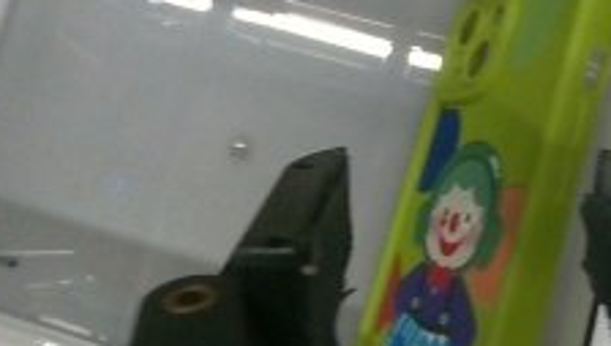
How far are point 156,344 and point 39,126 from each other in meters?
0.206

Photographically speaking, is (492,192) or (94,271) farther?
(94,271)

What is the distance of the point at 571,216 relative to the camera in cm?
13.0

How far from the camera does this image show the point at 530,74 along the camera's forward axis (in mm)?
147

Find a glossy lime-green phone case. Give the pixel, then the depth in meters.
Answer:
(489, 235), 0.146 meters

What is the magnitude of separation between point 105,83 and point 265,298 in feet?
0.621

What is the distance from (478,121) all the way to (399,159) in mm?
48

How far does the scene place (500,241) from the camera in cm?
14.0

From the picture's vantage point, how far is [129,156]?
23.9 cm

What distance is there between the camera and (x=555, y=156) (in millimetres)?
132

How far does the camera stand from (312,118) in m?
0.222

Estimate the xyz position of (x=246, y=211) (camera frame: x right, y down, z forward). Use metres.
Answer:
(-0.020, 0.014, 0.224)

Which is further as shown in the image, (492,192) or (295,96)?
(295,96)

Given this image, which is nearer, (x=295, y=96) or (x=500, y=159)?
(x=500, y=159)

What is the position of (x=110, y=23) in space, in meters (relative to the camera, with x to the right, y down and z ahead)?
(-0.074, -0.059, 0.247)

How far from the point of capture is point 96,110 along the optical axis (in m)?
0.244

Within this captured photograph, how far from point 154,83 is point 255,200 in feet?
0.201

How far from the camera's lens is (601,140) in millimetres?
124
